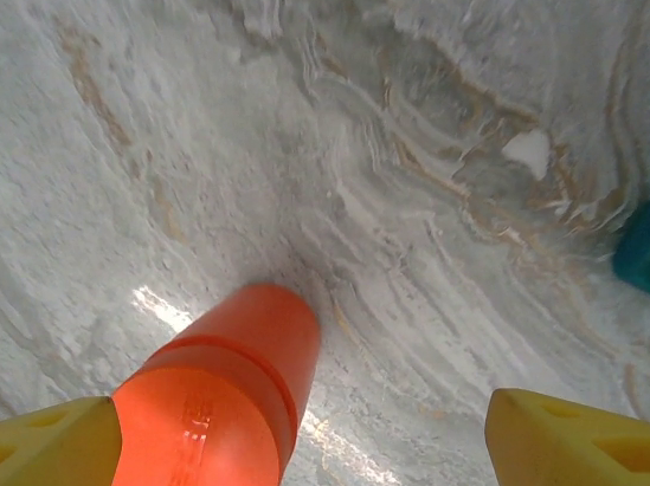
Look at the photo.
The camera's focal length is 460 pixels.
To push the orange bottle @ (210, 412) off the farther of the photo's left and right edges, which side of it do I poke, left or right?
Left.
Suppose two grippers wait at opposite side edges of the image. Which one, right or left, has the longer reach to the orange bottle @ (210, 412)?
Right.
